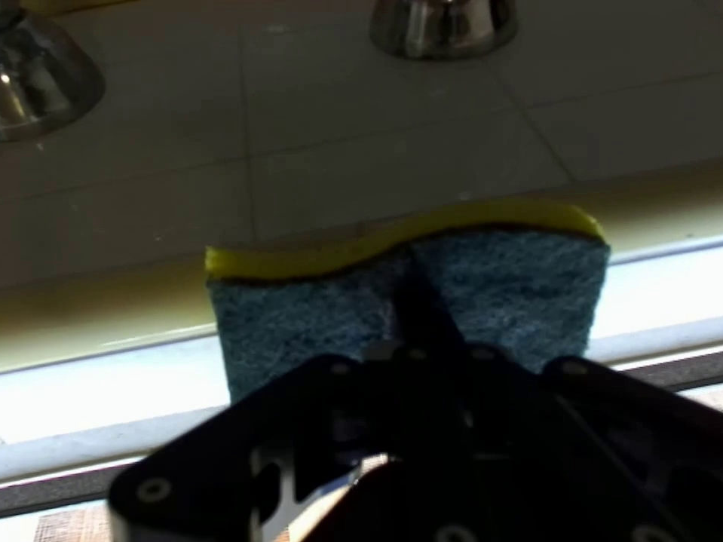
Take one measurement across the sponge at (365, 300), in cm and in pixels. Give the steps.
Actual size ≈ 11.3 cm
Opposite edges: (215, 317), (606, 275)
Size in the image = √((606 − 215)² + (317 − 275)²) = 393 px
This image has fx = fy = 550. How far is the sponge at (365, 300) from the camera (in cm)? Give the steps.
Depth = focal length × actual size ÷ size in the image = 550 × 11.3 ÷ 393 = 15.8 cm
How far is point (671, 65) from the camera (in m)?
0.224
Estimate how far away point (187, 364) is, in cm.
19.1
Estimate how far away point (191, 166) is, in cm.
21.7
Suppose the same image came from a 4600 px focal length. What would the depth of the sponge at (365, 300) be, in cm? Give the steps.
Depth = focal length × actual size ÷ size in the image = 4600 × 11.3 ÷ 393 = 132.3 cm
